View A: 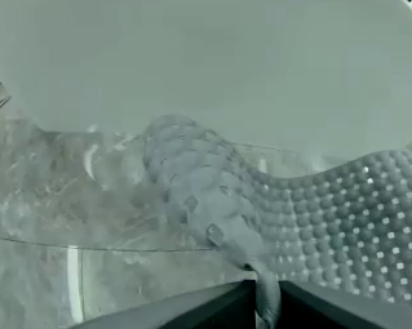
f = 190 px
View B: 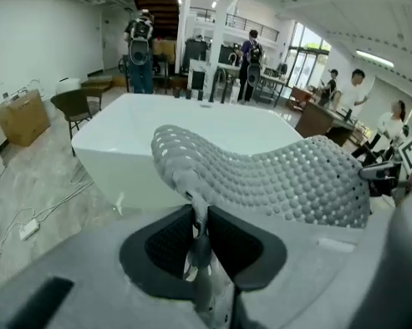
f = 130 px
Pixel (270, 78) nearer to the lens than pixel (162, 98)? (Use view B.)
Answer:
No.
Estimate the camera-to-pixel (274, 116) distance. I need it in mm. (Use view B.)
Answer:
1056
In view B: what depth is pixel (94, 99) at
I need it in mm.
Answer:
1972
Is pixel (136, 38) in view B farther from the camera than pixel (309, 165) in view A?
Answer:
Yes.
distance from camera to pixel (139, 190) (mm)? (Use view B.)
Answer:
683
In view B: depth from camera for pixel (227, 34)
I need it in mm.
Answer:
5065
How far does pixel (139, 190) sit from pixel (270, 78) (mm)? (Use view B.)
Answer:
3790
